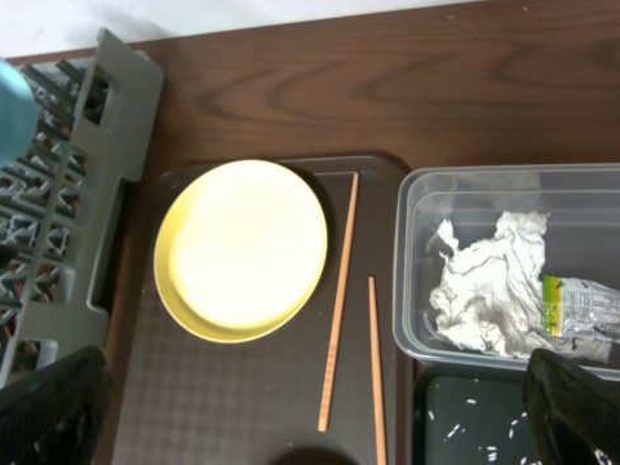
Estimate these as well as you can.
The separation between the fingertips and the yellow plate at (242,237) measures 35.0 centimetres.
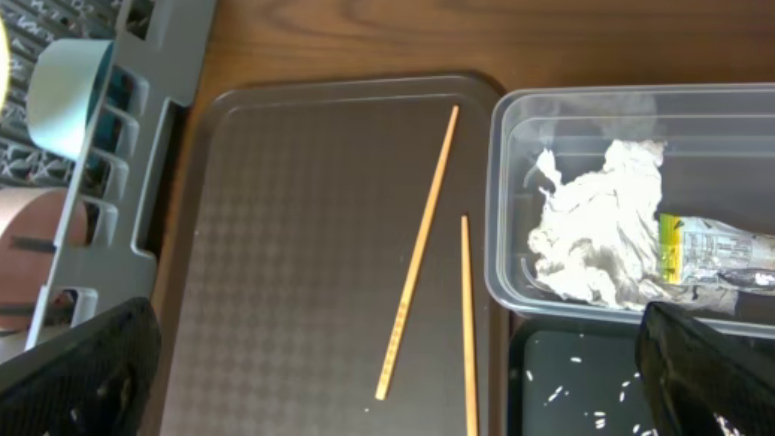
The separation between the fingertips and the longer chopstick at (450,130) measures 32.4 centimetres.
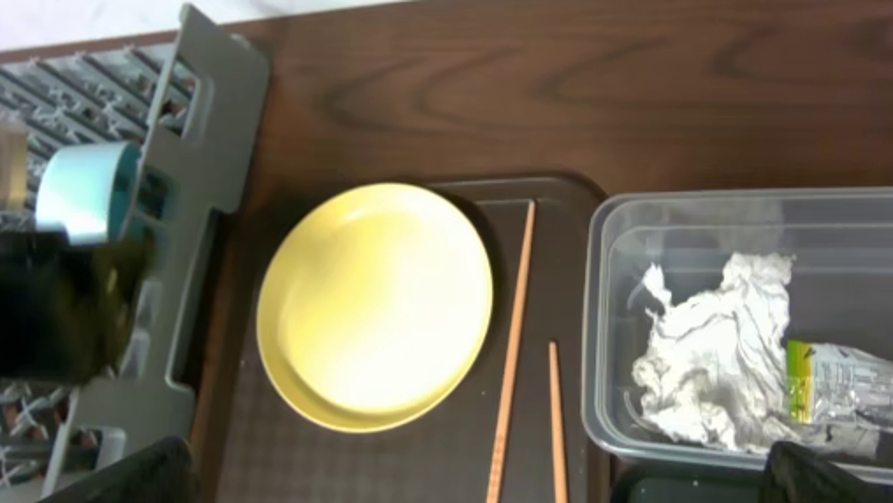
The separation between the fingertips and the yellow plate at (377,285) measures 35.1 centimetres.
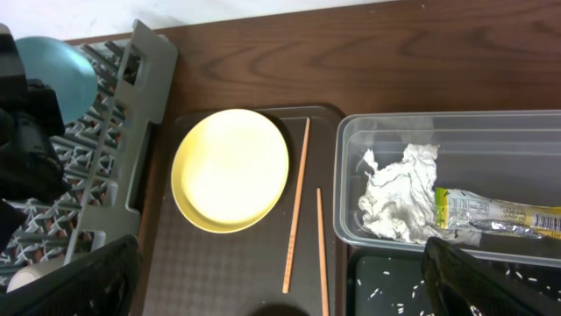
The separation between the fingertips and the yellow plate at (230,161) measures 35.0 centimetres.
